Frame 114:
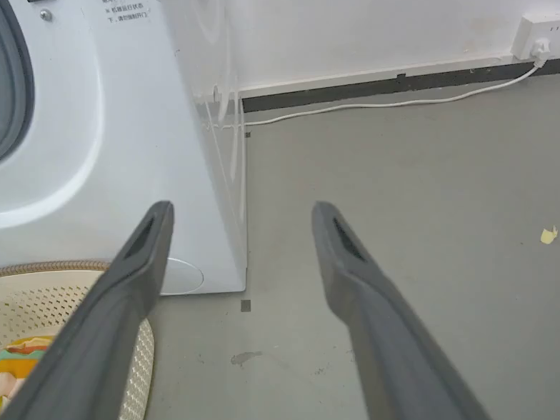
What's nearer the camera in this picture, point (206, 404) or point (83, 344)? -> Point (83, 344)
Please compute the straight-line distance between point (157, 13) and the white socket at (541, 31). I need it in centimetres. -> 90.5 cm
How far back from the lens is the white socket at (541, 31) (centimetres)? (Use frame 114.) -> 80.4 cm
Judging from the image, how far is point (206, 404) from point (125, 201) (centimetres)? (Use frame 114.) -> 30.7 cm
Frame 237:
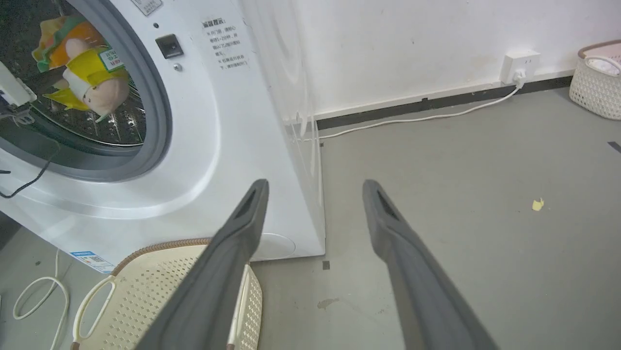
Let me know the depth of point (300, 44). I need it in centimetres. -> 72.3 cm
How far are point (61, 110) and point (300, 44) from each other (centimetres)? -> 59.5 cm
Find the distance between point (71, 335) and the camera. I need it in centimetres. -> 54.3 cm
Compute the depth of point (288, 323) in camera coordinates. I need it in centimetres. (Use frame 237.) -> 47.4 cm
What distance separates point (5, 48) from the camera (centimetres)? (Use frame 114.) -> 26.0 cm
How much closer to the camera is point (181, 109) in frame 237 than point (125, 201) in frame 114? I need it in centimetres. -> 7.4 cm
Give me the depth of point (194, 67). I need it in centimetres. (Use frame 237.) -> 26.9 cm
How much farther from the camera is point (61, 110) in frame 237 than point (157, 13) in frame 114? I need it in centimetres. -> 18.0 cm
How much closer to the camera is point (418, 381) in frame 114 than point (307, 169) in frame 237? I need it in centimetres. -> 36.7 cm
